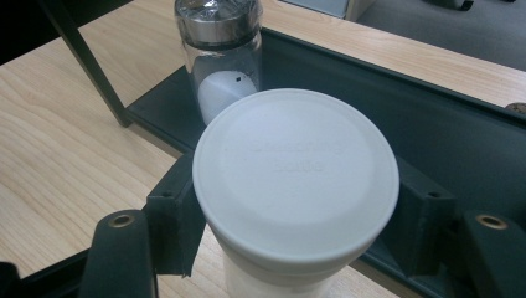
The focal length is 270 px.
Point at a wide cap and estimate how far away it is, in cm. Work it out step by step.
Location: (295, 173)
Opposite edges: (207, 221), (395, 157)
Size in pixels = √((395 − 207)² + (221 − 157)²) = 199 px
Real size ≈ 5.8 cm
Distance = focal length × real size ÷ size in pixels = 270 × 5.8 ÷ 199 = 7.9 cm
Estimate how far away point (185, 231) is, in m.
0.076
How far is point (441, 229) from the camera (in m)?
0.072
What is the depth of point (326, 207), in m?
0.072
